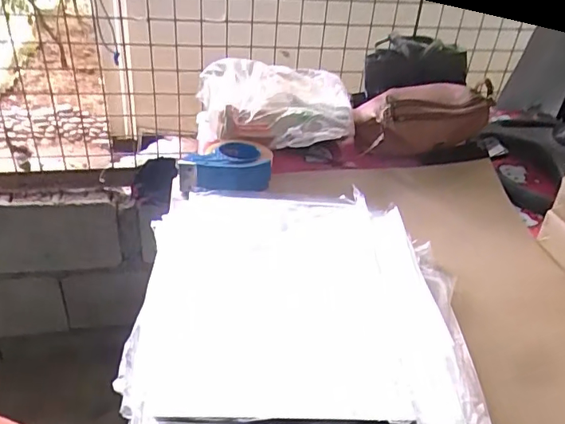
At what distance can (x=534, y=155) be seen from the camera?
1.077m

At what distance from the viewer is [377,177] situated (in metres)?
0.954

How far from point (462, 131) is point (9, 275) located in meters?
1.102

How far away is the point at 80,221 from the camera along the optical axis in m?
1.199

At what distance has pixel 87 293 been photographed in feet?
4.351

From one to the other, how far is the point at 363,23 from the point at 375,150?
1.063 feet

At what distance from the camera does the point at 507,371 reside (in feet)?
2.071

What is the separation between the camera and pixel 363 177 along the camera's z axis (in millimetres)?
958

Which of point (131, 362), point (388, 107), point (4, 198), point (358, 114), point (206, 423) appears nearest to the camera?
point (206, 423)

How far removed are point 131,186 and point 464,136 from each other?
0.769 m

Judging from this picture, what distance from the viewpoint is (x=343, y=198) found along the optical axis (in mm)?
802

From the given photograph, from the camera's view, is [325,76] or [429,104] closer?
[429,104]

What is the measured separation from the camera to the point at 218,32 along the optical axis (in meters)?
1.149

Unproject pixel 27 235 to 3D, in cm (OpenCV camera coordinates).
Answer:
(-59.8, 5.5, 117.2)

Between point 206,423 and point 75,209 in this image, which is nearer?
point 206,423

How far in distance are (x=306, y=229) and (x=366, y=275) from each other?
111 mm

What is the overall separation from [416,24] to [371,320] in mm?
769

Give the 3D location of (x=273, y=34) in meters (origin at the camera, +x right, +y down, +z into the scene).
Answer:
(-0.020, -0.397, 1.118)

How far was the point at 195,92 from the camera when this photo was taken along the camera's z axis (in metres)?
1.188

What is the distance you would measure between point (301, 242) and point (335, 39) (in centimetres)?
61.9

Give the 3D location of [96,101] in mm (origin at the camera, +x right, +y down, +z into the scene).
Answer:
(-1012, -602, 2724)

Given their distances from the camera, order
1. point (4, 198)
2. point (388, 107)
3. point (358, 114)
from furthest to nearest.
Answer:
point (4, 198)
point (358, 114)
point (388, 107)

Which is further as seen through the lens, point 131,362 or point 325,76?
point 325,76
